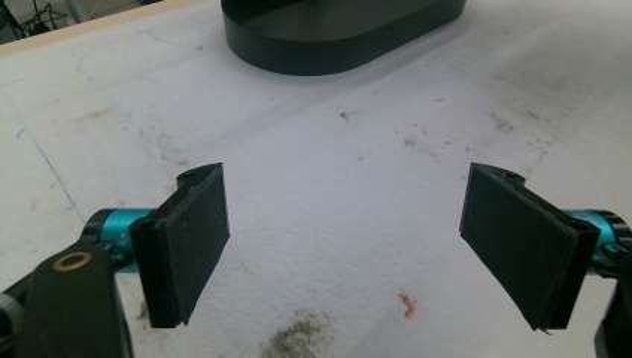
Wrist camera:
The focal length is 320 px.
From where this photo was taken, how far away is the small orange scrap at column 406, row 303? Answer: 150 mm
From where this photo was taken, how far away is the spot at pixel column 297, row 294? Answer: 151 mm
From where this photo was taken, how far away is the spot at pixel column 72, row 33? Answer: 304 mm
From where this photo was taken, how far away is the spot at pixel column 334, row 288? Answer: 153 mm
